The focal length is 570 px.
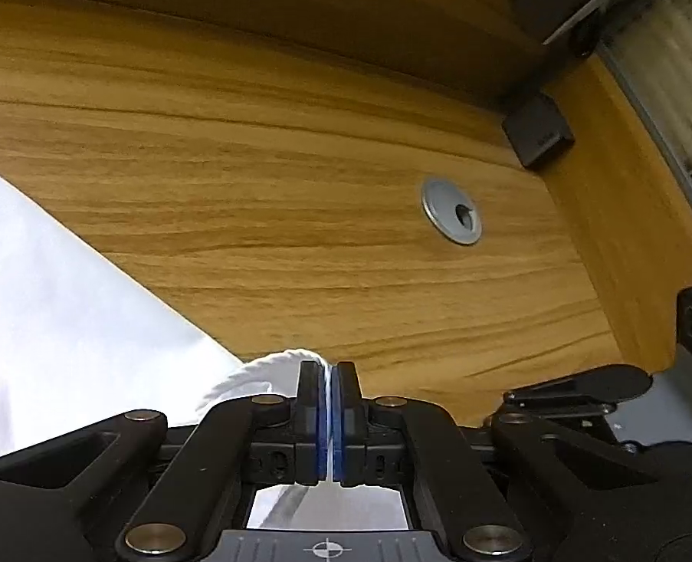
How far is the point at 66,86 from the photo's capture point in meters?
0.26

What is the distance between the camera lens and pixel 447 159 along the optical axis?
0.43 meters

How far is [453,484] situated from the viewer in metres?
0.07

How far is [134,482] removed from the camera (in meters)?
0.07

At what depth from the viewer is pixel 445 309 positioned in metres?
0.35

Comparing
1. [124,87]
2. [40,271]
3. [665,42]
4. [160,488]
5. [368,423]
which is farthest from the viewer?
[665,42]

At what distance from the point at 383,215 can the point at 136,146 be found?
15.9 centimetres

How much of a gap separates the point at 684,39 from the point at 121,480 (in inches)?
20.38

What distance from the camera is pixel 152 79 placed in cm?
29.8

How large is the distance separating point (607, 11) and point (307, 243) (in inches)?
13.85

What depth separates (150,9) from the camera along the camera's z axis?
321mm

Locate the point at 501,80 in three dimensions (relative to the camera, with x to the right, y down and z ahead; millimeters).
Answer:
(148, -186, 502)

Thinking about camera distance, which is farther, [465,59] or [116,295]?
[465,59]

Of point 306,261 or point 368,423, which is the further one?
point 306,261

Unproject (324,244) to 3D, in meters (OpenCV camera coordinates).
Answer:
(-0.012, -0.020, 0.319)

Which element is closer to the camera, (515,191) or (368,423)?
(368,423)

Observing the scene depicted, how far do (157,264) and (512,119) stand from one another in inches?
15.27

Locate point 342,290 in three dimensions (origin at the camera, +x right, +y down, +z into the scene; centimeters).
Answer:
(-0.2, 0.5, 31.1)

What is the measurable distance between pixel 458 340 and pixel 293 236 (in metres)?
0.12

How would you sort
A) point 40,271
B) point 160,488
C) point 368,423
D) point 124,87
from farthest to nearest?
point 124,87, point 40,271, point 368,423, point 160,488

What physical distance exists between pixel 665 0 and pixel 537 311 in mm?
303

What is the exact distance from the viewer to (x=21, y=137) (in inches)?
9.20

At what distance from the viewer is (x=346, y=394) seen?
0.11 m
